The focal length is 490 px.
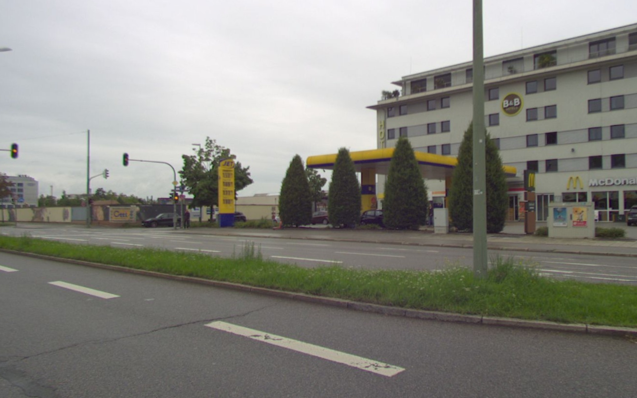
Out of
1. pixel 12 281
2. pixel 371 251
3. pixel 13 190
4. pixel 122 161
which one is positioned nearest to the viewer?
pixel 12 281

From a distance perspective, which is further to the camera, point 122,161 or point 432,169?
point 122,161

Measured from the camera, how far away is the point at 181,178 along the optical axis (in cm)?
4735

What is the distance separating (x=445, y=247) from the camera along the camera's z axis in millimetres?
22176

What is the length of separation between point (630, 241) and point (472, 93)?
1795 cm

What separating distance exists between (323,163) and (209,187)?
12883 mm

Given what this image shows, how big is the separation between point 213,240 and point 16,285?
21707 mm

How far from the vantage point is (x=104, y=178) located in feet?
175

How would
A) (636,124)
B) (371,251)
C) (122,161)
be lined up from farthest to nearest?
(636,124) → (122,161) → (371,251)

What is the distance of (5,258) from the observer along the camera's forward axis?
702 inches

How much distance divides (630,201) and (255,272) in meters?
45.0

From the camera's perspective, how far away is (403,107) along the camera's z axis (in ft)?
201

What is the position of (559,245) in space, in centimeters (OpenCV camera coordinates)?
(1055, 199, 2060)

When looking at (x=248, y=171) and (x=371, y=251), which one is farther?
(x=248, y=171)

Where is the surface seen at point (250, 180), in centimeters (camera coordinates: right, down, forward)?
(-660, -177, 4802)

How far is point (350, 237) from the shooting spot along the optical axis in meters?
30.1

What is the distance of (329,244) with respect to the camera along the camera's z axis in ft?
86.1

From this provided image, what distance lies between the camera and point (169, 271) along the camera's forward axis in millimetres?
10445

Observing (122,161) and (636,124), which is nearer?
(122,161)

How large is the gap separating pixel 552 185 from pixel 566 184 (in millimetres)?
1344

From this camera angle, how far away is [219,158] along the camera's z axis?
47.8 m

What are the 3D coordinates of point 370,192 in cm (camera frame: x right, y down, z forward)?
(428, -48, 3911)

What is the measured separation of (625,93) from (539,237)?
29442 millimetres
